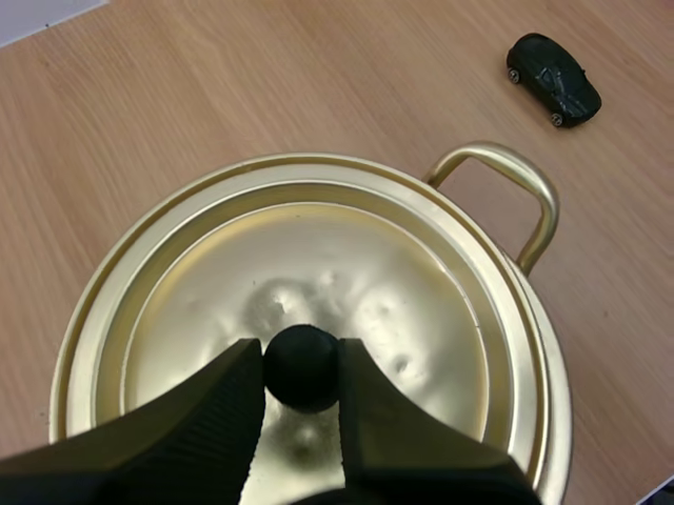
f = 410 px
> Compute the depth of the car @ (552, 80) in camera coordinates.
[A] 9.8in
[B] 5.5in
A
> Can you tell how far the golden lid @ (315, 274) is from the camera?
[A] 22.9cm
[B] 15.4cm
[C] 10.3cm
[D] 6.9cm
B
